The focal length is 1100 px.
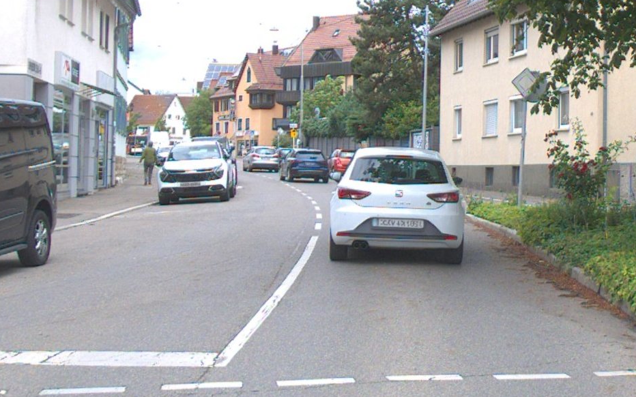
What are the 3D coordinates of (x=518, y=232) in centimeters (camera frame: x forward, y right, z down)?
(1786, 328, 54)

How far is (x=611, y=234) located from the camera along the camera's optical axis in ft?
43.7

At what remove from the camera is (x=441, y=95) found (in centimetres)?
5631

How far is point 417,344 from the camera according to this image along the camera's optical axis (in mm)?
8224

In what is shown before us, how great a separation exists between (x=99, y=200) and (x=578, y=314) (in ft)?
76.2

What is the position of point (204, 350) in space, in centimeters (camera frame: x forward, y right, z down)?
(802, -79, 102)

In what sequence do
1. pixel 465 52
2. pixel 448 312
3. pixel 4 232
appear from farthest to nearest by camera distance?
pixel 465 52
pixel 4 232
pixel 448 312

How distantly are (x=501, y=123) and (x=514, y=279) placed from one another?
31.2 m

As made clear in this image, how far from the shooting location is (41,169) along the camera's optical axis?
13981 mm

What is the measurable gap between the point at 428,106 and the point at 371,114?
4.78 metres

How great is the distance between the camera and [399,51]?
58.4 metres

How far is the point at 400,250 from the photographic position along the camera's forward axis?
44.2ft

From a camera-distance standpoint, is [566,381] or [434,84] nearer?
[566,381]

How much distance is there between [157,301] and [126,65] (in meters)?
36.6

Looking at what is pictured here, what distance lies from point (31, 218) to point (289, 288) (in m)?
3.83

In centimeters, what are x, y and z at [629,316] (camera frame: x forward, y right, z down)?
(970, 278, 102)

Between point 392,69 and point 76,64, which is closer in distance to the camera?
point 76,64

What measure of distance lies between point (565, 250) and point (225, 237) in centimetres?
623

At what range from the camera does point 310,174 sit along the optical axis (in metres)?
46.8

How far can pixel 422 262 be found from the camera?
1414cm

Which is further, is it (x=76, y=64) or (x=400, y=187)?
(x=76, y=64)

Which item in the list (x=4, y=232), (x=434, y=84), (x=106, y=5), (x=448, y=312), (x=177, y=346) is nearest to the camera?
(x=177, y=346)

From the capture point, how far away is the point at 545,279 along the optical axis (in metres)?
12.4
